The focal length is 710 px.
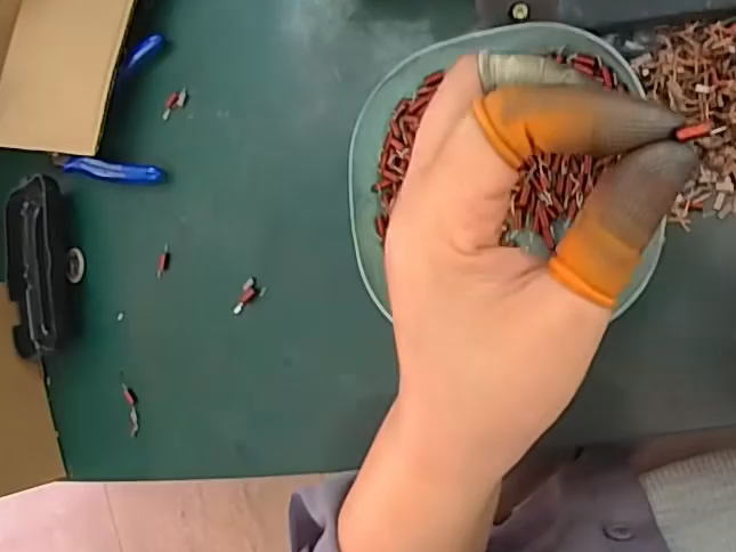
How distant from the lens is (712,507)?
247mm

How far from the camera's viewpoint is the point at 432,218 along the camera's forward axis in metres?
0.18

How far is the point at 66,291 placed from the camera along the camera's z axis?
17.35 inches

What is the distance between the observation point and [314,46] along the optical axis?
35.9cm

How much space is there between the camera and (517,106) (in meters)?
0.17

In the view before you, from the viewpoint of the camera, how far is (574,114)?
0.17 metres

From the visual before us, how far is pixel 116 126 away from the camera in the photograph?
42.4 centimetres

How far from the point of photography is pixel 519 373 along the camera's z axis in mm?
188

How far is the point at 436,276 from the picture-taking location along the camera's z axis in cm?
18.6
